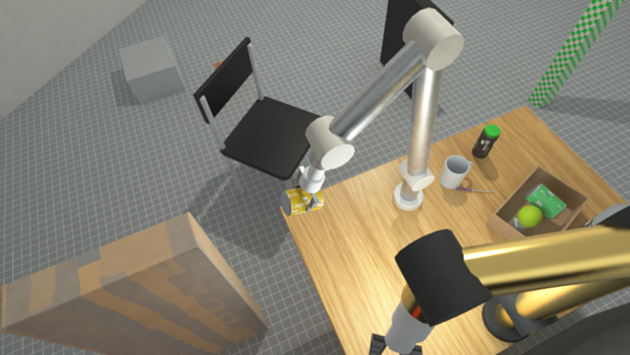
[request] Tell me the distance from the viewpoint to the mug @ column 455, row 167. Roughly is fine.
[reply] Its depth is about 1.4 m.
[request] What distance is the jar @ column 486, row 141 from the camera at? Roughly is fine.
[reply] It's 1.4 m away.
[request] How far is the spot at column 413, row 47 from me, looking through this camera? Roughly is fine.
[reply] It's about 0.7 m away.
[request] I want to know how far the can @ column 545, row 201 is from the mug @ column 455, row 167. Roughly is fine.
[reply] About 0.3 m, straight-line.
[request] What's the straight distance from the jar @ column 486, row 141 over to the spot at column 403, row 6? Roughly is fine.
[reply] It's about 1.3 m.
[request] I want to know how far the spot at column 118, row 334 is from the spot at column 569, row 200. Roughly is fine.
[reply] Best guess: 1.6 m.
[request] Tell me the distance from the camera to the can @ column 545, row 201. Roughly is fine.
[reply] 1.2 m or so.
